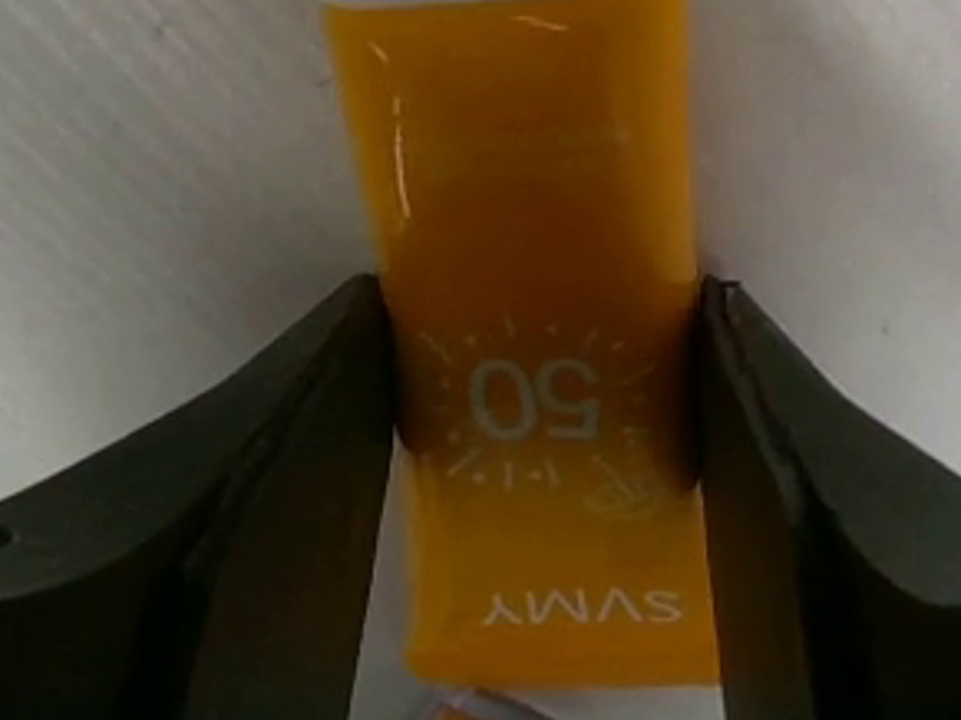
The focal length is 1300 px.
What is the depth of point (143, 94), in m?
0.141
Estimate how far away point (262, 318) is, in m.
0.150
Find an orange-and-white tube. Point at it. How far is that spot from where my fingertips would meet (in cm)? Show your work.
Where the fingertips would meet: at (547, 312), depth: about 14.9 cm
Orange-and-white tube: at (506, 232), depth: about 13.1 cm
Forward = object depth - fingertip depth = 13.1 - 14.9 = -1.8 cm
Right of the fingertips: about -0.3 cm
Down from the fingertips: about -1.0 cm
Total distance = sqrt(forward^2 + right^2 + down^2) = sqrt((-1.8)^2 + (-0.3)^2 + (-1.0)^2) = 2.1 cm
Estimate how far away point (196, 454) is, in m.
0.093
